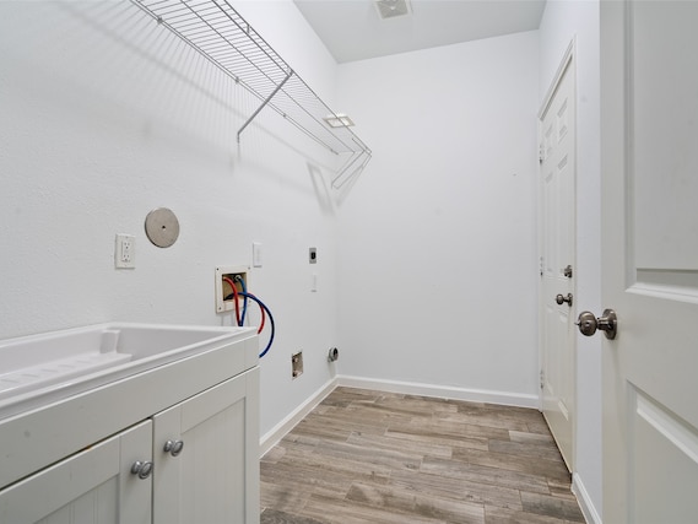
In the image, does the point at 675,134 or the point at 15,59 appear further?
the point at 15,59

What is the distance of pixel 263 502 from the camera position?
4.86 feet

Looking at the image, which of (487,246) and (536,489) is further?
(487,246)

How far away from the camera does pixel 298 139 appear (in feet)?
7.48

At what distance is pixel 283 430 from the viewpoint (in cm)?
205

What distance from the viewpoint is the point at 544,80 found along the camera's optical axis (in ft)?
7.20

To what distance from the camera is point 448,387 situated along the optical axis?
8.40 ft

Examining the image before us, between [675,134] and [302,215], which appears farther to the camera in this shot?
[302,215]

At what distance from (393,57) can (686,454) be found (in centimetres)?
295

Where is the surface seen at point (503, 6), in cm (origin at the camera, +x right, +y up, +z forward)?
(100, 165, 214)

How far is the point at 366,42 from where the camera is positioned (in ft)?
8.33

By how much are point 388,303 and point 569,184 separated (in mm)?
1530

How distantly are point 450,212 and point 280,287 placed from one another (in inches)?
55.1

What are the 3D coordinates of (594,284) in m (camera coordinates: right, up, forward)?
(0.98, -0.09, 1.31)

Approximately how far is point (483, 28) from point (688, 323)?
2.62 meters

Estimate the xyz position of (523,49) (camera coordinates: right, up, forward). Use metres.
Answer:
(1.26, 1.53, 2.38)

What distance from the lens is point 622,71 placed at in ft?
2.10

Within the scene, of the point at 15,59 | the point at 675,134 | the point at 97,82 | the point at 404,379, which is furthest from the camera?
the point at 404,379

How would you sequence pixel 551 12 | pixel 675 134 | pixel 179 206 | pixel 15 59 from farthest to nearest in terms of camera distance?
pixel 551 12, pixel 179 206, pixel 15 59, pixel 675 134

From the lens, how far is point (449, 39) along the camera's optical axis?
249 cm

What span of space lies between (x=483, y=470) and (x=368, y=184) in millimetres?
2073

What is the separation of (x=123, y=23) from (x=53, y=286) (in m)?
0.87

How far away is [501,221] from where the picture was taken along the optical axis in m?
2.43
